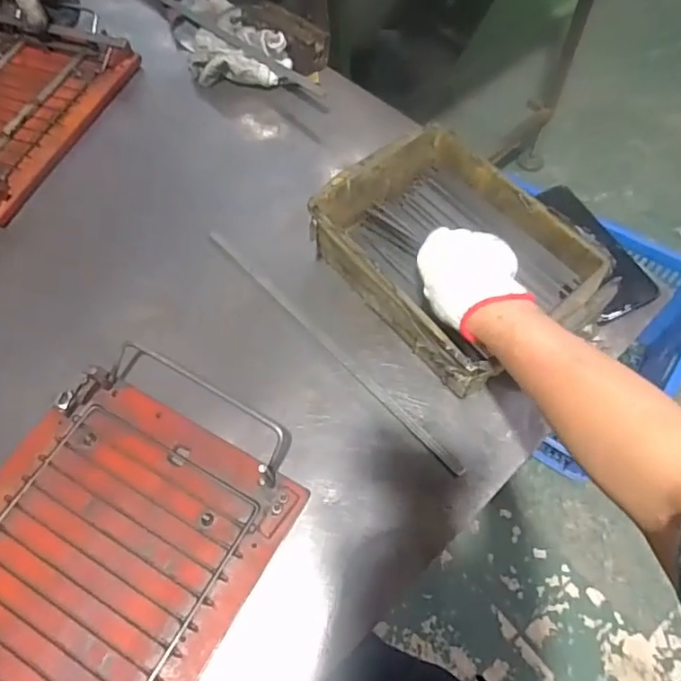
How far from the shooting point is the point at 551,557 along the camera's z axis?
3.651 feet

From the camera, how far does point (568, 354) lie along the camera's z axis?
385mm

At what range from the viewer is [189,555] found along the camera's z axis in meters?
0.46

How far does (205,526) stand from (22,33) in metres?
0.73

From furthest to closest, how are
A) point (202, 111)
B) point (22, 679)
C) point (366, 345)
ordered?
point (202, 111)
point (366, 345)
point (22, 679)

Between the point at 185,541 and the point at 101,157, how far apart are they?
0.48 m

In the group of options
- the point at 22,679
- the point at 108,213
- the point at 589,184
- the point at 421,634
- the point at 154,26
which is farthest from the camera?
the point at 589,184

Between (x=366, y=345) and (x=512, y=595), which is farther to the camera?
(x=512, y=595)

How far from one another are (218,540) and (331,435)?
0.13 metres

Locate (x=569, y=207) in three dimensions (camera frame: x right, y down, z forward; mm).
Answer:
(250, -145, 622)

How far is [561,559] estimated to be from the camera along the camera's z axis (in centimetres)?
110.7

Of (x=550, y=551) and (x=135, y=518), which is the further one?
(x=550, y=551)

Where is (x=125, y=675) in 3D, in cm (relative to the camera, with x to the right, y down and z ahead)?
(-15.9, 24.7, 42.1)

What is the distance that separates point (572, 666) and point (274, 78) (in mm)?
1093

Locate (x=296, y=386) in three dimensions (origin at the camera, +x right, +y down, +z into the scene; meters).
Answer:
(-0.042, 0.043, 0.536)

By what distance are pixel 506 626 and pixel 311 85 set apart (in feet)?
3.22

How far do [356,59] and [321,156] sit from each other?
1.23 meters

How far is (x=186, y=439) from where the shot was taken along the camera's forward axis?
0.51 metres

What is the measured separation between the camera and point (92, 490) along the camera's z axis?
485 millimetres

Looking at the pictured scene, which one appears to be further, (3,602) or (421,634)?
(421,634)

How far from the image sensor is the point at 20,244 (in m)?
0.63

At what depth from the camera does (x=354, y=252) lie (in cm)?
52.0

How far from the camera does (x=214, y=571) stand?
0.45 metres
